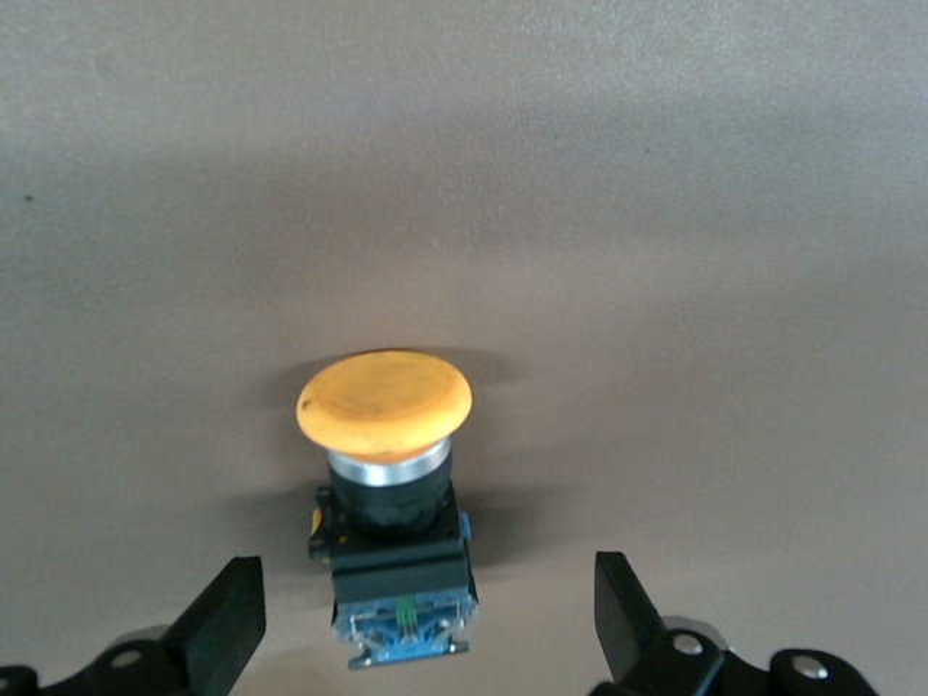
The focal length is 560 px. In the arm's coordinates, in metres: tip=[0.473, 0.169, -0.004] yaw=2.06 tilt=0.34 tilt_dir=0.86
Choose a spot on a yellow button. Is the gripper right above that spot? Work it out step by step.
Yellow button: pixel (379, 406)
Spot straight below the gripper: (433, 566)
Error right in the picture ≈ -0.010 m
Error up in the picture ≈ 0.063 m
Picture right, in the arm's axes = (cos(yaw), sin(yaw)) = (cos(2.06), sin(2.06)) = (-0.470, 0.883)
Picture up, in the arm's axes = (-sin(yaw), cos(yaw)) = (-0.883, -0.470)
Move = error right × picture right + error up × picture up = -0.010 × (-0.470, 0.883) + 0.063 × (-0.883, -0.470) = (-0.051, -0.038) m
New position = tip + move = (0.473, 0.169) + (-0.051, -0.038) = (0.422, 0.131) m
Length of the move = √((-0.051)² + (-0.038)²) = 0.064 m
Lined up (within 0.02 m)? 0.064 ≥ 0.02, so no
